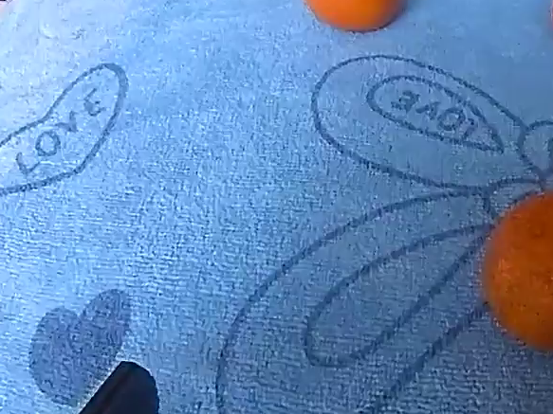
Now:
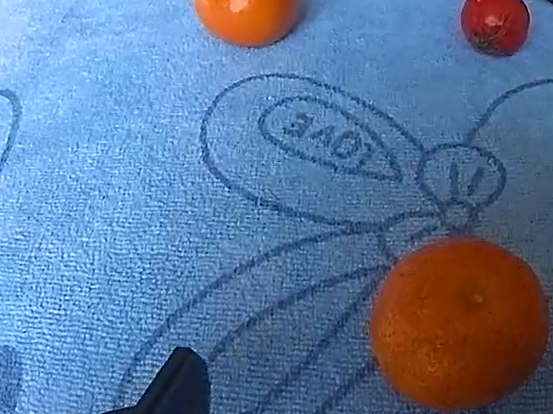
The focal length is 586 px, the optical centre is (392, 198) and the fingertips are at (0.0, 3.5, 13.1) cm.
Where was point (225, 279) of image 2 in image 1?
[339, 231]
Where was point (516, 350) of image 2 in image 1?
out of view
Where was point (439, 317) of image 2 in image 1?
out of view
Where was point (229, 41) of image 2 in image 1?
[334, 25]
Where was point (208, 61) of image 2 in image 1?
[314, 42]
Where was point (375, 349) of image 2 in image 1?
[486, 291]
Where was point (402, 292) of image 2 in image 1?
[516, 233]
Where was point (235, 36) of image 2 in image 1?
[341, 21]
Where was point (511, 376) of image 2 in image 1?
out of view
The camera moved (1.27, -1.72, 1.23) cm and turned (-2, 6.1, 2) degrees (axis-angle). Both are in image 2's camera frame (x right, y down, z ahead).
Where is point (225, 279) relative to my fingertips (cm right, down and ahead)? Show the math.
Same point in image 1: (339, 231)
Lens distortion: small
With the camera's turn undone = (339, 231) rotated by (2, -6.1, -2) degrees = (276, 214)
Parallax in y = 214 - 279 = -65 px
Pixels from centre = 214 - 198 = 16 px
Depth = (focal length * move down - pixels from centre * move ahead) / parallax = (586 * (-1.72) - 16 * 1.23) / (-65) = (-1007.92 - 19.68) / (-65) = -1027.6 / (-65) = 15.8 cm
Right of the camera ~ -4.7 cm
Down from the camera ~ 2.3 cm
From the fingertips = (right, down, depth) - fingertips = (-4.7, 2.3, 15.8) - (0.0, 3.5, 13.1) = (-4.7, -1.2, 2.7) cm
Between the fingers? no
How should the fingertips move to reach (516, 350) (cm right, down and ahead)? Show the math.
Same point in image 1: out of view, so can't triangulate
Estimated depth ~ 11.6 cm
Right of the camera = (x - centre x) * depth / focal length = (516 - 392) * 11.6 / 586 = 2.5 cm
Down from the camera = (y - centre y) * depth / focal length = (350 - 198) * 11.6 / 586 = 3.0 cm
From the fingertips = (right, down, depth) - fingertips = (2.5, 3.0, 11.6) - (0.0, 3.5, 13.1) = (2.5, -0.5, -1.5) cm
Between the fingers? maybe
